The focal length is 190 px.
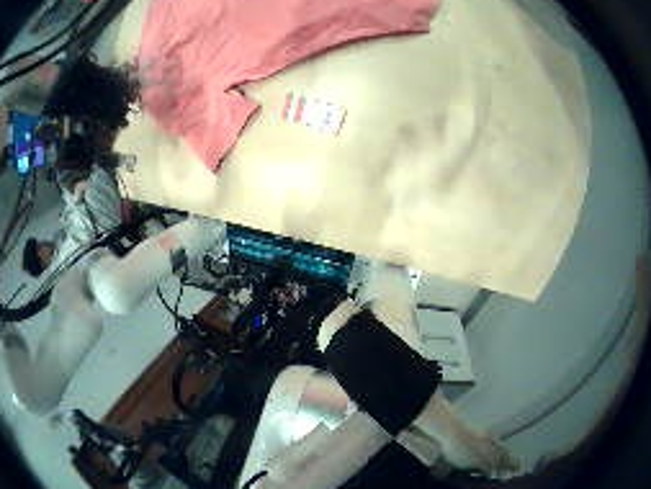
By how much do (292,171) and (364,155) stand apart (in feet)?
0.381

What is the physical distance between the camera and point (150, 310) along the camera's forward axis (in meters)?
1.210

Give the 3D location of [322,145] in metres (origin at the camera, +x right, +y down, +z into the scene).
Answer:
(-0.001, -0.147, 0.270)

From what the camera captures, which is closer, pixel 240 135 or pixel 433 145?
pixel 433 145

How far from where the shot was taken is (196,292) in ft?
5.312

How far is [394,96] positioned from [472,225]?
0.217 m

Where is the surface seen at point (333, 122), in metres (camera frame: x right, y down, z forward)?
(0.015, -0.174, 0.250)

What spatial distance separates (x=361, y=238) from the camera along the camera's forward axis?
325 millimetres

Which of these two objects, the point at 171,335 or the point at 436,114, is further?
the point at 171,335

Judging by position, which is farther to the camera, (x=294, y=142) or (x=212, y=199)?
(x=212, y=199)

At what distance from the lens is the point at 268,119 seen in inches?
10.48

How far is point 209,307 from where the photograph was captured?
5.046ft

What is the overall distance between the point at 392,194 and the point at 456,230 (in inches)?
4.65

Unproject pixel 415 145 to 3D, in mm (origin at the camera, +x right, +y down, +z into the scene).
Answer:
(126, -134, 238)

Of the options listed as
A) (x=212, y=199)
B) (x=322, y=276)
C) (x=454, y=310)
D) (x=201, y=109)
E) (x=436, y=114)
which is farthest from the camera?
(x=454, y=310)

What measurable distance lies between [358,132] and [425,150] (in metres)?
0.096

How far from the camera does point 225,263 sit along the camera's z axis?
52.1 cm

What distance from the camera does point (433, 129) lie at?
22.2cm

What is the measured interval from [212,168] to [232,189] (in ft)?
0.188

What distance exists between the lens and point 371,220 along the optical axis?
306mm

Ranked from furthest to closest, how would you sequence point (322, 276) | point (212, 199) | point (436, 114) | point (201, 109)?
point (322, 276), point (212, 199), point (201, 109), point (436, 114)

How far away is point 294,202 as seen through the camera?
1.066ft
